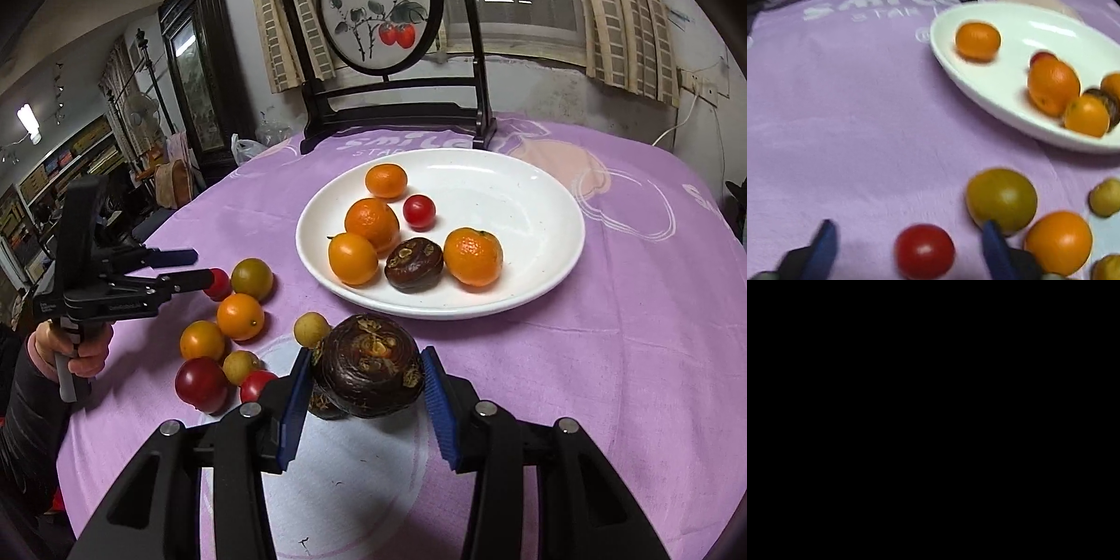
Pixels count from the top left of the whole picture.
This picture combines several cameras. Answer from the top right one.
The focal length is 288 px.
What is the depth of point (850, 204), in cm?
16.6
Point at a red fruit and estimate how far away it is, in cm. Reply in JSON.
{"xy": [923, 252], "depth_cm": 12.6}
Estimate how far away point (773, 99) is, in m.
0.225
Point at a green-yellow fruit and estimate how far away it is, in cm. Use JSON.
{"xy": [1000, 200], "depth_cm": 13.8}
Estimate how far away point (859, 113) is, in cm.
21.8
